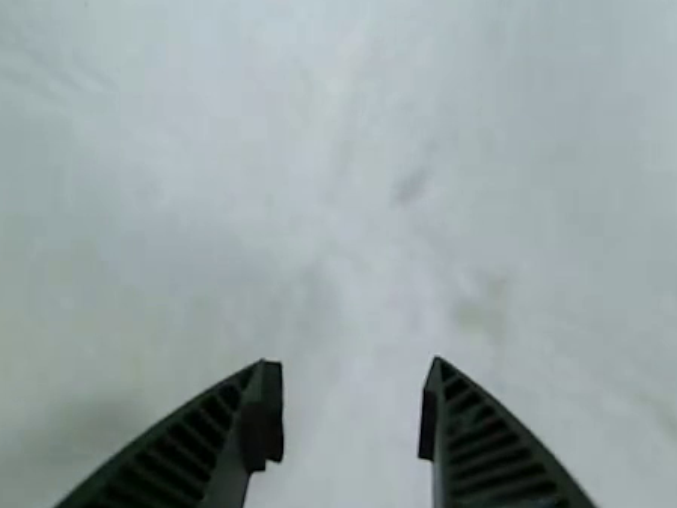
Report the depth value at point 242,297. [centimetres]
15.9 centimetres
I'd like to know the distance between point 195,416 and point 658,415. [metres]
0.111 metres
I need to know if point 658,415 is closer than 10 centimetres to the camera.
no
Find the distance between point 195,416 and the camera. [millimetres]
114 millimetres
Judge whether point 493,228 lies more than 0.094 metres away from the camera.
yes
